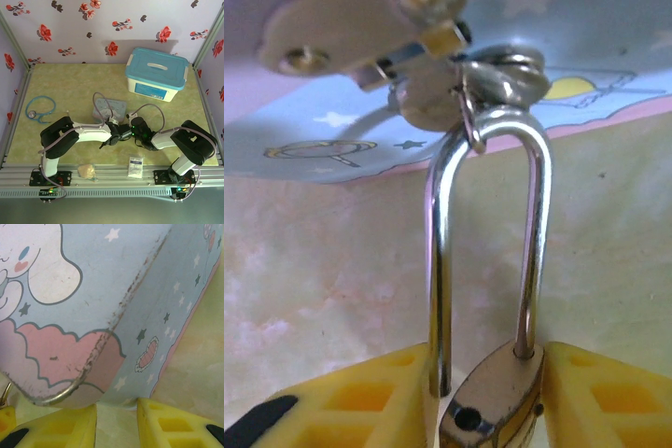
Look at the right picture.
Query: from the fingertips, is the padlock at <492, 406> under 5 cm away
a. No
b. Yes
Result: b. Yes
